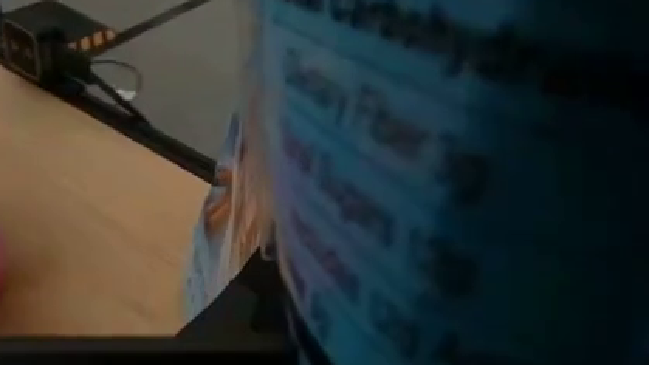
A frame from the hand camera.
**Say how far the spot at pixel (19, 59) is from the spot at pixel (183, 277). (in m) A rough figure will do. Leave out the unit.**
0.25

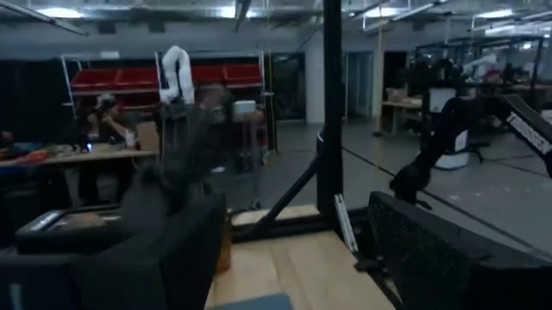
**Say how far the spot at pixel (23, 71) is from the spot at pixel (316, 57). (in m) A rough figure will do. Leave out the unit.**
4.49

